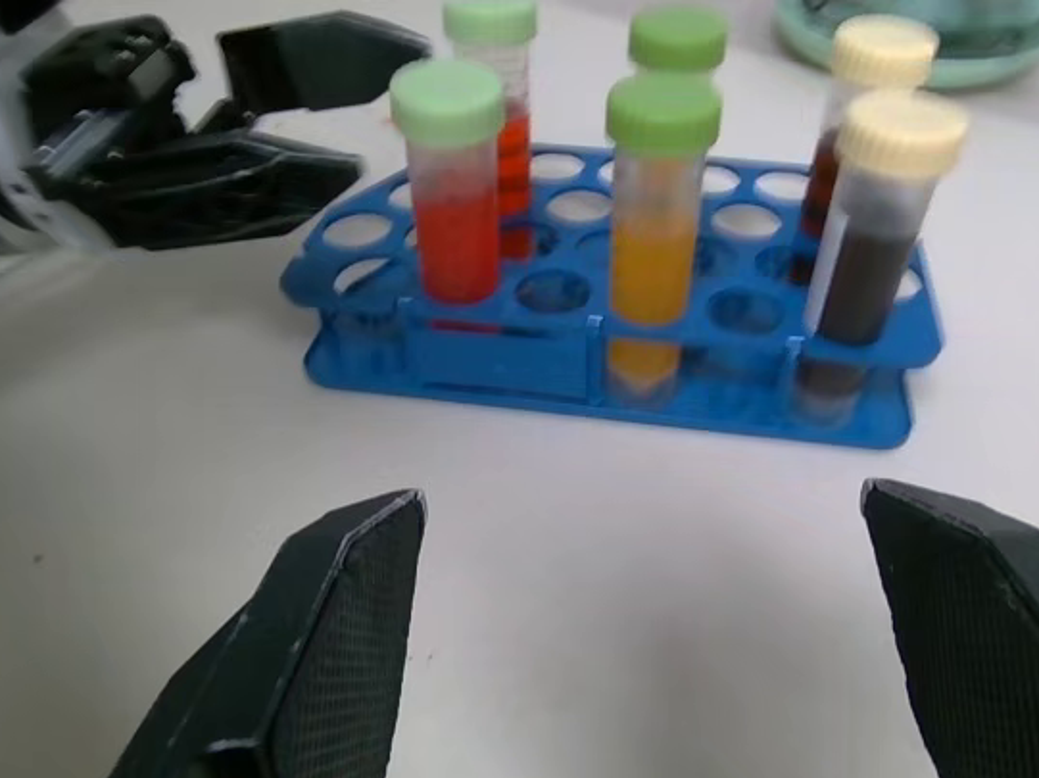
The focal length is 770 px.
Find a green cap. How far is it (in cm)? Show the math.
Position in the image: (446, 104)
Opposite edges: (392, 103), (502, 103)
Size in the image = 502 − 392 = 110 px
Physical size ≈ 3.2 cm
Distance from the camera = focal length × physical size / size in the image = 770 × 3.2 / 110 = 22.4 cm
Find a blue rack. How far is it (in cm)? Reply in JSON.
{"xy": [386, 340], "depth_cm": 31.6}
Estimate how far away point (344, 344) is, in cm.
31.5
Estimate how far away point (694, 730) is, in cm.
21.0
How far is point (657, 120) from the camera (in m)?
0.214
